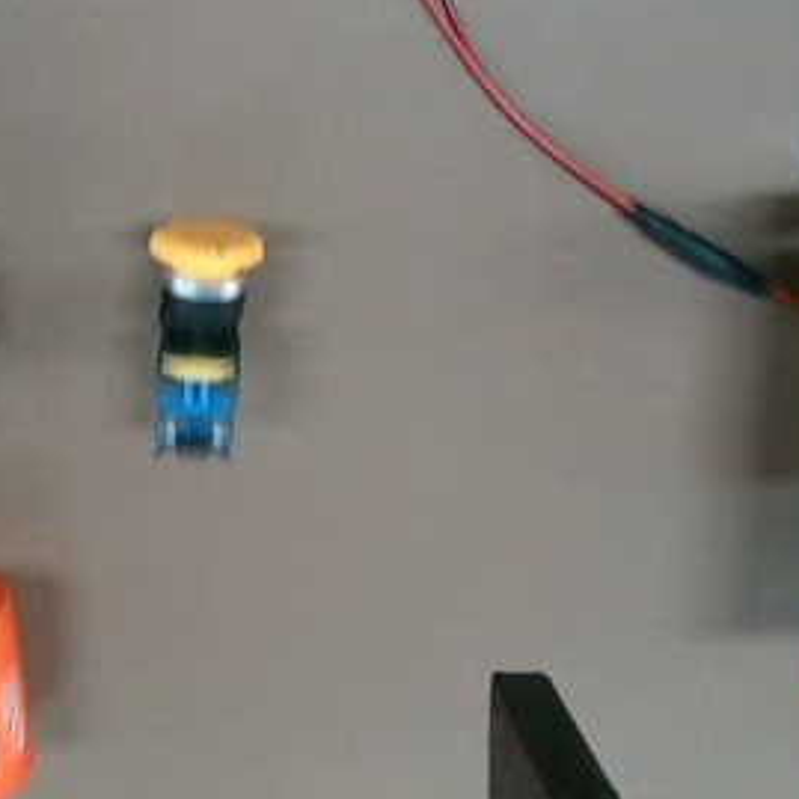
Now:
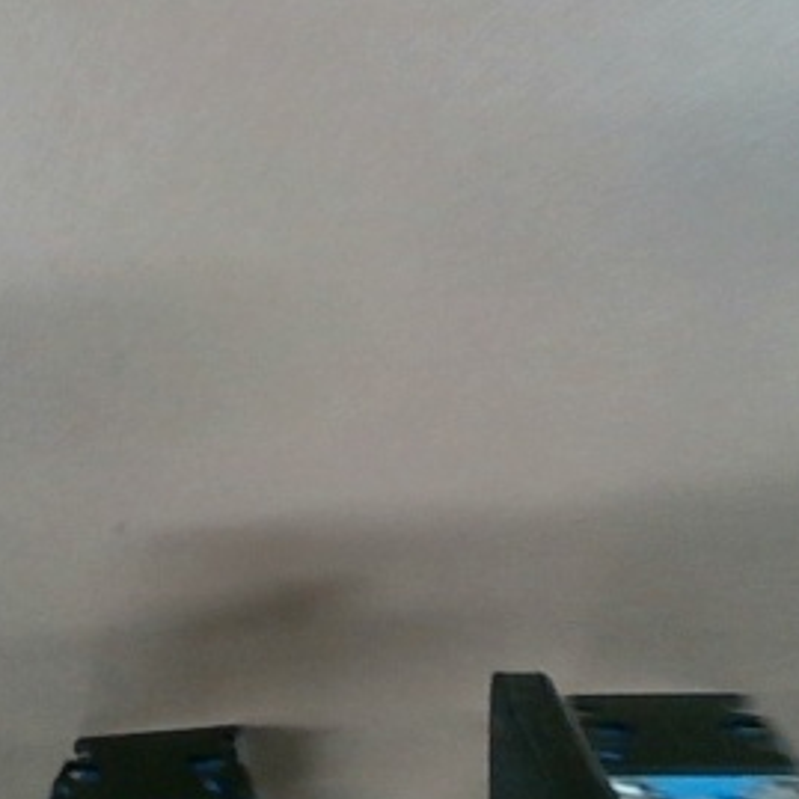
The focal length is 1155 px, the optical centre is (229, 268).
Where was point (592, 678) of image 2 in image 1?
out of view
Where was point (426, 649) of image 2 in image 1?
out of view
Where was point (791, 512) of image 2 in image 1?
out of view
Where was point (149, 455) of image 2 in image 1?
out of view
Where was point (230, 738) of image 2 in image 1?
out of view
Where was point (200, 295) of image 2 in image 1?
out of view
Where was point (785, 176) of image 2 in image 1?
out of view
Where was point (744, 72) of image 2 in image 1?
out of view
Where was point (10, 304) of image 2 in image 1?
out of view
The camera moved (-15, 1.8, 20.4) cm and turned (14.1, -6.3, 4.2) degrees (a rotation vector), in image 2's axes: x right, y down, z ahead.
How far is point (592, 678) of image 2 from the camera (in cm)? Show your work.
Match in image 1: out of view, so can't triangulate
Depth ≈ 21.0 cm
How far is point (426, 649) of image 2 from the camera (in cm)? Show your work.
Match in image 1: out of view, so can't triangulate
Depth ≈ 21.2 cm
